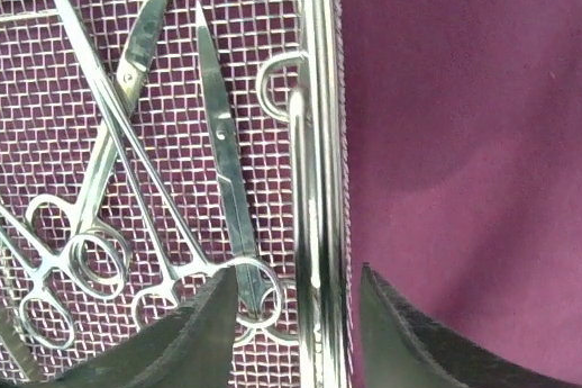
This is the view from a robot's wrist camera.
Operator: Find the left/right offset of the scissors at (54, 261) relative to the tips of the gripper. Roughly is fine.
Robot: About 11 cm to the left.
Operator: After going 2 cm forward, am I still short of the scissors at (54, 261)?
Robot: Yes.
